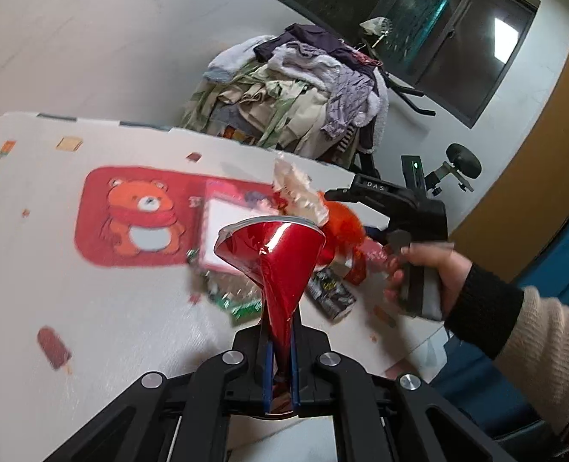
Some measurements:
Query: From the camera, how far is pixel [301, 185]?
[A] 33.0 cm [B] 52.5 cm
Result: A
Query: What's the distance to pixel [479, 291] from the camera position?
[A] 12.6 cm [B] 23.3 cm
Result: B
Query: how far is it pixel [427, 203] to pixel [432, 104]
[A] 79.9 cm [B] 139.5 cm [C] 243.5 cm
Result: B
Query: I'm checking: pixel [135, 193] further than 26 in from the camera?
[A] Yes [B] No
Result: B
